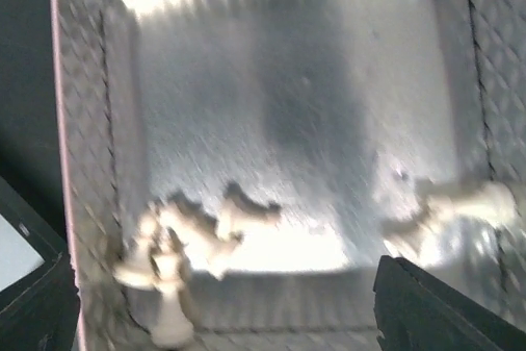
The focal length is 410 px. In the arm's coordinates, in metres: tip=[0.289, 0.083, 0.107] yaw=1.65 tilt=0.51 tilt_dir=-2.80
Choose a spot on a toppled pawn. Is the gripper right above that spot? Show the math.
Toppled pawn: at (173, 330)
Going straight down, the gripper lands at: (252, 222)
Error right in the picture ~ -0.036 m
Error up in the picture ~ -0.047 m
Picture right, in the arm's axes = (cos(yaw), sin(yaw)) = (cos(1.65), sin(1.65)) = (-0.079, 0.997)
Picture up, in the arm's axes = (-sin(yaw), cos(yaw)) = (-0.997, -0.079)
Move = error right * picture right + error up * picture up = -0.036 * (-0.079, 0.997) + (-0.047) * (-0.997, -0.079) = (0.050, -0.032) m
Target = tip + move = (0.289, 0.083) + (0.050, -0.032) = (0.339, 0.051) m
Distance to move = sqrt(0.050**2 + (-0.032)**2) = 0.059 m
Lined up (within 0.02 m)? 0.059 >= 0.02, so no
